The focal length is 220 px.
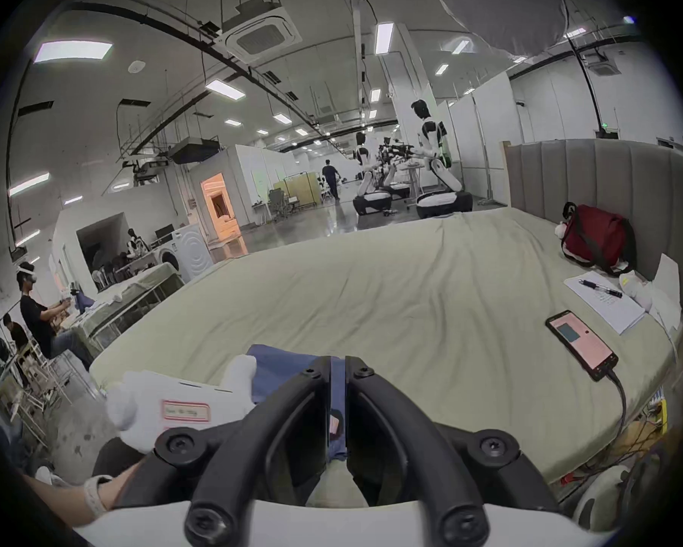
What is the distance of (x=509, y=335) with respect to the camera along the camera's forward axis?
292 millimetres

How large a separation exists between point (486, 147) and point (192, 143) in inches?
287.38

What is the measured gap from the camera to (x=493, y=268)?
0.485 meters

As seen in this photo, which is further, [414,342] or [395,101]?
[395,101]

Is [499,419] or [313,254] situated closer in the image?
[499,419]

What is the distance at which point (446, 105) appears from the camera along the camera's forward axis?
116.94 inches

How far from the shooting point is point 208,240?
6964mm

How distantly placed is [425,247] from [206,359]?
2.461 feet

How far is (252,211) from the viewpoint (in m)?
6.702

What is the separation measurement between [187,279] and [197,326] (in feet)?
7.911

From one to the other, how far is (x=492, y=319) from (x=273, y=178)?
8.441 metres

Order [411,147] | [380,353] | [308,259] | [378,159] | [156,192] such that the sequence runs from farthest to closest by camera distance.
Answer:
[156,192] > [378,159] > [411,147] > [308,259] > [380,353]

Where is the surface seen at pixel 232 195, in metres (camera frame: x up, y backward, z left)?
(2.666, -6.515, 3.767)

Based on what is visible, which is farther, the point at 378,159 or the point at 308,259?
the point at 378,159

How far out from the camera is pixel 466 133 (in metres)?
2.722

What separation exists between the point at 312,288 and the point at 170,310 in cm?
74.7

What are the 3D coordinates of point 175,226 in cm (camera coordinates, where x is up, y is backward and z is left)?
(166.4, -616.1, 602.1)

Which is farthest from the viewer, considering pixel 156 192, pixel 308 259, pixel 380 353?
pixel 156 192

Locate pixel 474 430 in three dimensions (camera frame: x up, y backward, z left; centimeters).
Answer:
(-19.5, -18.6, -16.5)

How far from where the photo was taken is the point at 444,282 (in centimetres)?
50.0

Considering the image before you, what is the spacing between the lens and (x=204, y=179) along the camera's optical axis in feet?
20.744

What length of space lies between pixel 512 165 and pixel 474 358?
44.00 inches

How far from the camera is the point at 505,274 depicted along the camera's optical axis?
442 millimetres
